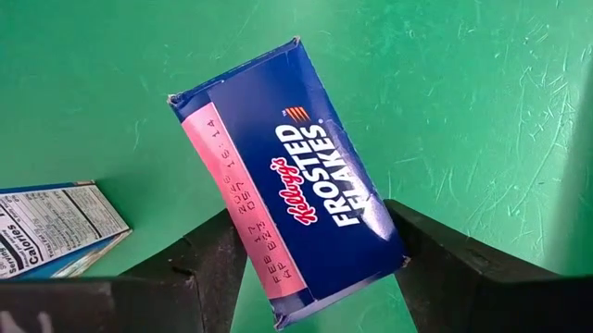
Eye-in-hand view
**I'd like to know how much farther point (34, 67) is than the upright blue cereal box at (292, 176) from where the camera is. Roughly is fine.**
118mm

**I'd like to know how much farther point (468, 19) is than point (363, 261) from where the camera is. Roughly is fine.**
129mm

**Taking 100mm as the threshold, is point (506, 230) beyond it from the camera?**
yes

